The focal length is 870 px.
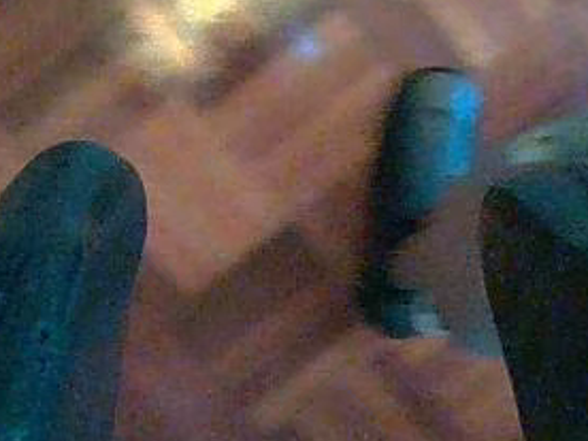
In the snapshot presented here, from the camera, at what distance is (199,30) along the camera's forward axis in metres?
0.619

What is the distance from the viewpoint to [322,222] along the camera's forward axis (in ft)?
2.153

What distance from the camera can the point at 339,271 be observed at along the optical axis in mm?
665

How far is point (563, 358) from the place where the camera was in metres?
0.083

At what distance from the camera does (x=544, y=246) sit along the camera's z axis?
87 mm

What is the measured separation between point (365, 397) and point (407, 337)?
6.7 cm

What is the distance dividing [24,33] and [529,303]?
58.2 cm

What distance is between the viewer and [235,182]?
64.4cm

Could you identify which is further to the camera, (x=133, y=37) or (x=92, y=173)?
(x=133, y=37)

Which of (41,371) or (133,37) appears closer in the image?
(41,371)

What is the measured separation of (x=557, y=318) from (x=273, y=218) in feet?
1.870

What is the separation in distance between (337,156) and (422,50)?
0.332ft

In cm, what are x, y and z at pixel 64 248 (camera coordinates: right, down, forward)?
(-2.0, 0.2, 7.3)

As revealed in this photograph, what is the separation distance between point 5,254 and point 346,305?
60.5 cm

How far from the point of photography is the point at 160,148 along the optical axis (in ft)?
2.086

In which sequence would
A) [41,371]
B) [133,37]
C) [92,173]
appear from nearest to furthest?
[41,371] → [92,173] → [133,37]

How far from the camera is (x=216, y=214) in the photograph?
649mm

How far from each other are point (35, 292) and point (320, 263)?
0.597 meters

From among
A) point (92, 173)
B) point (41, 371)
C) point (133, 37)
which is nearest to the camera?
point (41, 371)

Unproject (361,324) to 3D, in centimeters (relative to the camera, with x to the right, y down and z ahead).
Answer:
(5.1, 8.0, 67.5)

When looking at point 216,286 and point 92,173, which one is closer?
point 92,173

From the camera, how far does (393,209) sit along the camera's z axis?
0.636 m

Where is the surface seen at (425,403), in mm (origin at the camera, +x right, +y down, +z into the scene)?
(102, 143, 692)
